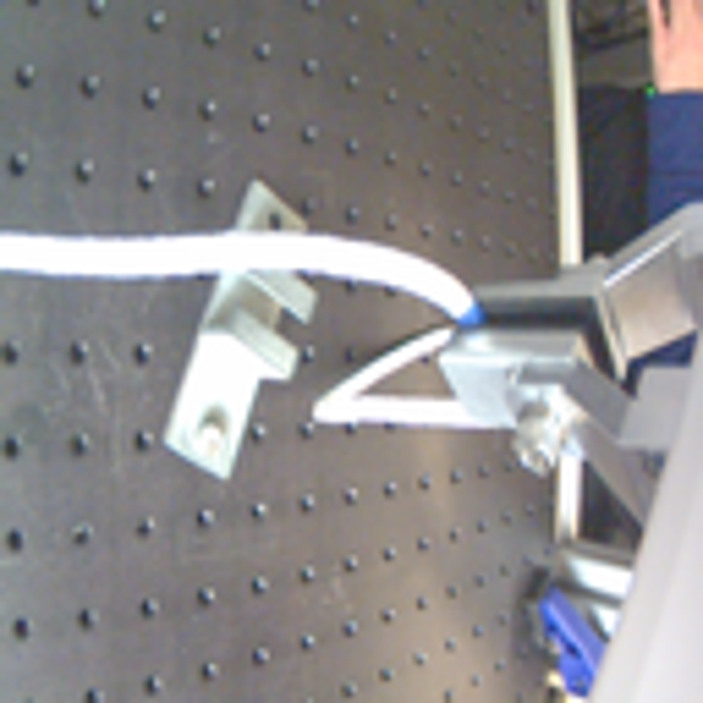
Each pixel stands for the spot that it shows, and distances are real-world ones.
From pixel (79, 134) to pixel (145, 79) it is 32 mm.
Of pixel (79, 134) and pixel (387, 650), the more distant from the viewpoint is pixel (387, 650).
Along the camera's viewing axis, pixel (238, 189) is 233 mm out.
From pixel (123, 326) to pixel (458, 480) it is 194 mm.
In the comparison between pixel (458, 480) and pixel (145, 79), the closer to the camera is pixel (145, 79).
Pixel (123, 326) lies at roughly 203 mm from the camera.
